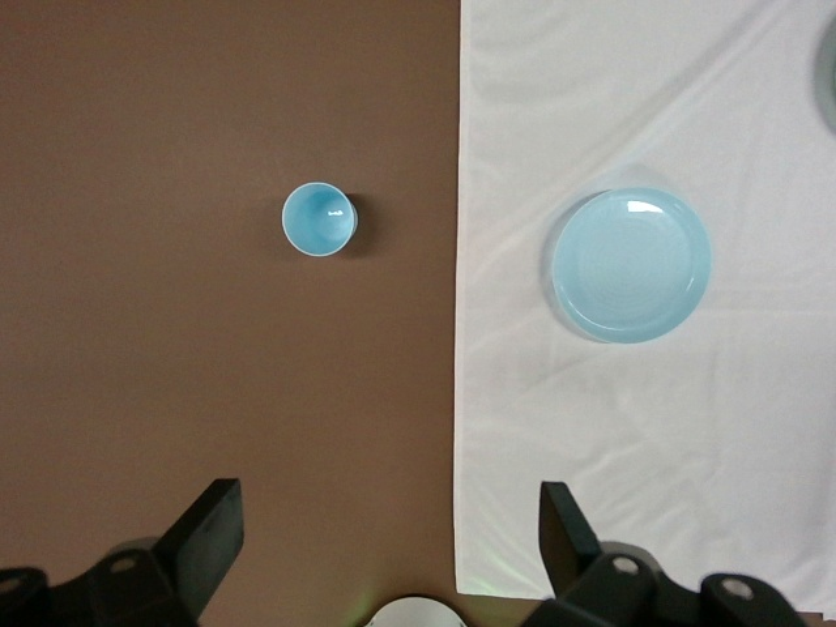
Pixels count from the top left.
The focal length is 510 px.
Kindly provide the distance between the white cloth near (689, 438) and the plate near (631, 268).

9.2in.

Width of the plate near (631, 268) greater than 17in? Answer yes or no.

No.

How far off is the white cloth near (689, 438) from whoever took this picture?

25.2in.

